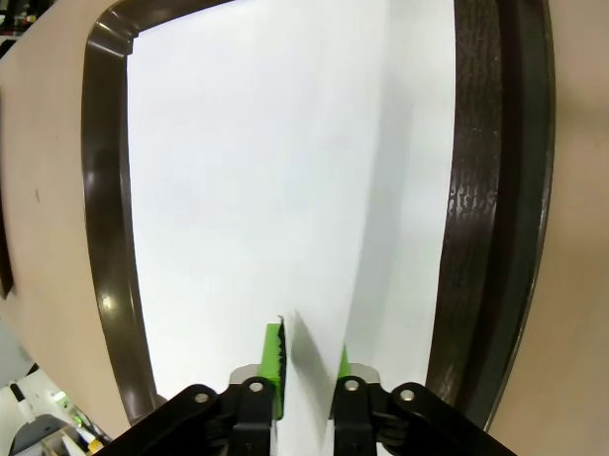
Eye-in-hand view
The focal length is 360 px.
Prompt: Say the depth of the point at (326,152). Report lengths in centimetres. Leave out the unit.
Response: 16.6

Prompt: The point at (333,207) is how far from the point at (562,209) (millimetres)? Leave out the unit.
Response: 105

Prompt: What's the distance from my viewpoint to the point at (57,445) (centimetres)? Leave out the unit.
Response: 239.8

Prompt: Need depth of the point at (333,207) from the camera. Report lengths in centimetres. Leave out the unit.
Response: 17.0

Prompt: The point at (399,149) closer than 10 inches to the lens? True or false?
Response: true

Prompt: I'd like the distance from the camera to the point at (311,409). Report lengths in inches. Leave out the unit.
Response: 8.0

